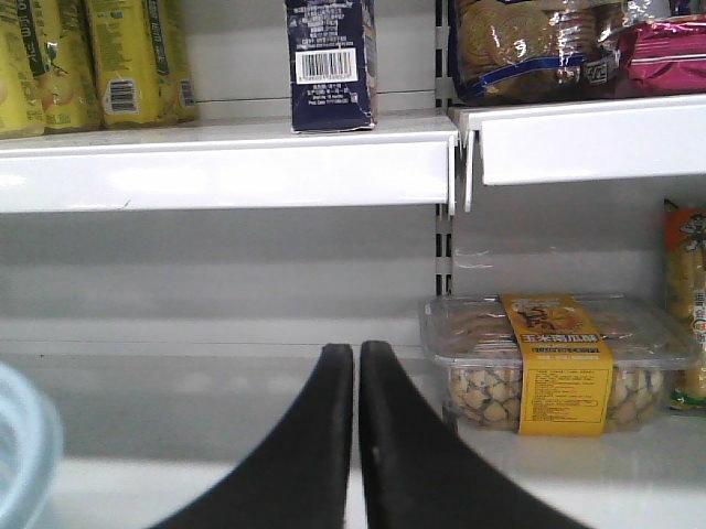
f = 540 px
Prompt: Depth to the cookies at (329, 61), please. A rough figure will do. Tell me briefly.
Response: Estimated at 271 mm.

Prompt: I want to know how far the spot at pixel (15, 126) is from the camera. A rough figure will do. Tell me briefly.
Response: The spot at pixel (15, 126) sits about 403 mm away.

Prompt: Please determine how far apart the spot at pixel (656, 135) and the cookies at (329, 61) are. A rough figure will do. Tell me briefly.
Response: Around 152 mm, point to point.

